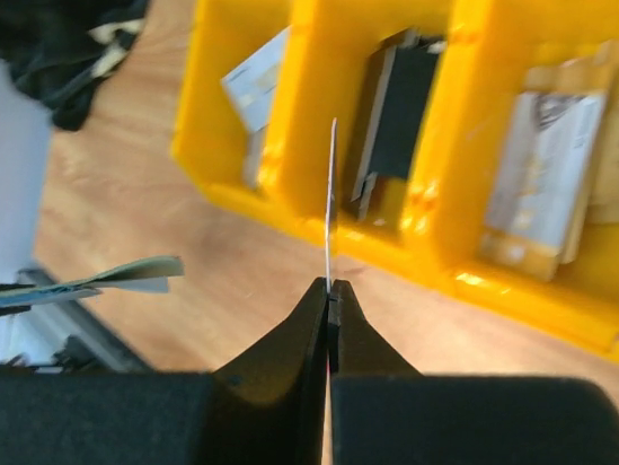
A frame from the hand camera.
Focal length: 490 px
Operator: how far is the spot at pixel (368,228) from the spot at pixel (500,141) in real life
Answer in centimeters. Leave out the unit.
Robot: 11
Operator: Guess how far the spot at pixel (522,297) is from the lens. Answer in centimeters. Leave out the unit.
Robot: 25
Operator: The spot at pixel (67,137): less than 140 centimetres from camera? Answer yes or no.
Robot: Yes
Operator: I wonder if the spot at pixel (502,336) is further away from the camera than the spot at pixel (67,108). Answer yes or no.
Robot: No
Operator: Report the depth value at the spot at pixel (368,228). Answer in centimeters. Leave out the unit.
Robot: 34
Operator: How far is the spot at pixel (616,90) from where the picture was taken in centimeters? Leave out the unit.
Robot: 25
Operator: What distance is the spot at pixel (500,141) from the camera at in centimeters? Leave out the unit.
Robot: 28
